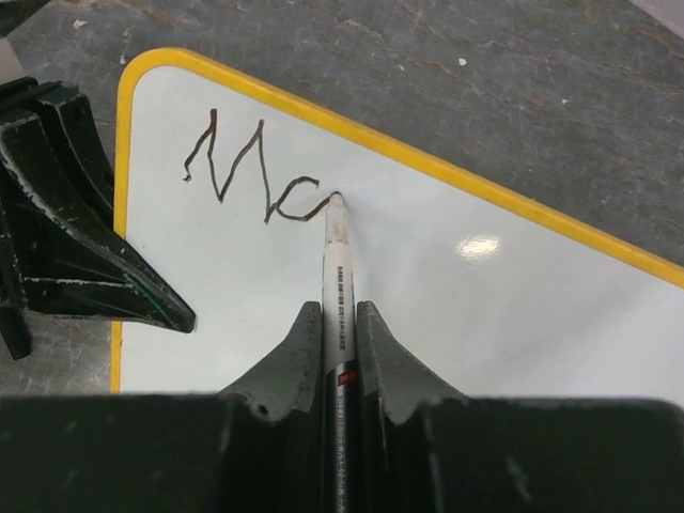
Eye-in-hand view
Estimate the distance that separates the slim white marker at (335,268) and the spot at (273,107). 6.8 centimetres.
Determine whether the spot at (596,145) or the slim white marker at (335,268) is closer to the camera. The slim white marker at (335,268).
Estimate the distance between the camera and the spot at (566,20). 41.6 centimetres.
Work out how far the spot at (100,325) is from the camera's viewpoint. 35.3 centimetres.
Of the spot at (309,371) and the spot at (186,157), which is a longer way from the camera? The spot at (186,157).
At what distance from the camera does the spot at (624,288) appear? 17.2 centimetres.
Determine the distance from the spot at (100,325) to the spot at (309,371). 32.2 centimetres.
